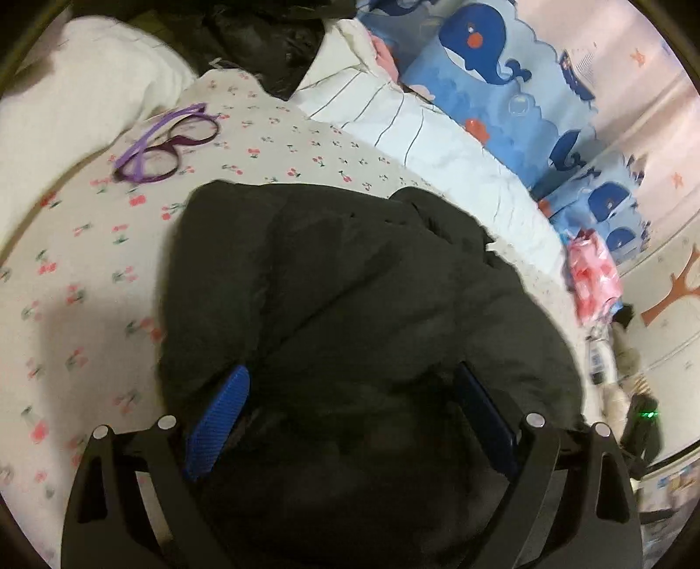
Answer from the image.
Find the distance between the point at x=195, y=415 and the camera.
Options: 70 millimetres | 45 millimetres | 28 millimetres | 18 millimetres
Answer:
70 millimetres
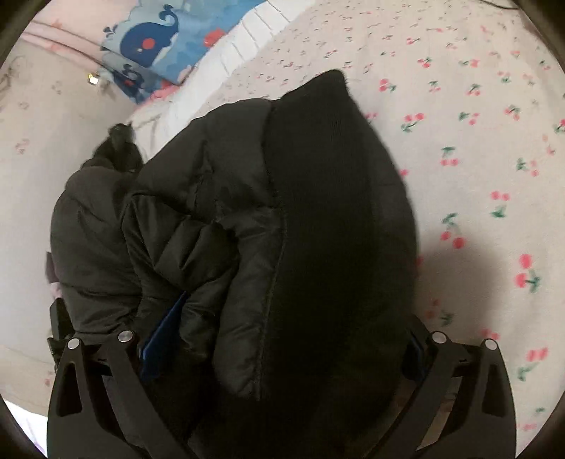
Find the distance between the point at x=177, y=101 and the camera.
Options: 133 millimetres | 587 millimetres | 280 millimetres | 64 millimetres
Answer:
587 millimetres
